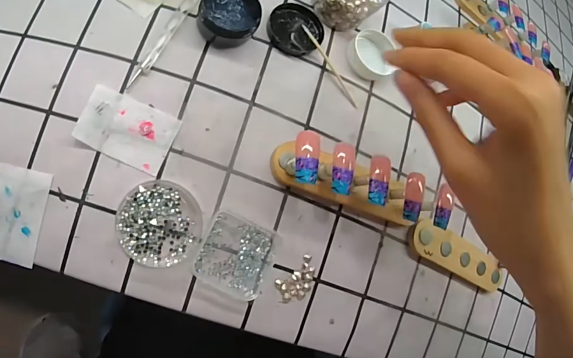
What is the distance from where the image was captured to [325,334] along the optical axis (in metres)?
0.250

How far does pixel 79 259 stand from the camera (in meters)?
0.200

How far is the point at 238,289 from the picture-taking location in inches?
9.10

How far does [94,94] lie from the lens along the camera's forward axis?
210 millimetres

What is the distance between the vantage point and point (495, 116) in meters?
0.134

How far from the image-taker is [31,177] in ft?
0.632

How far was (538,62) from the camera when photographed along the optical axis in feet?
1.033

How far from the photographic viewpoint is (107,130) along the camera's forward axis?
213 millimetres

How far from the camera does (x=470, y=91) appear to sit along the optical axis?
0.142m
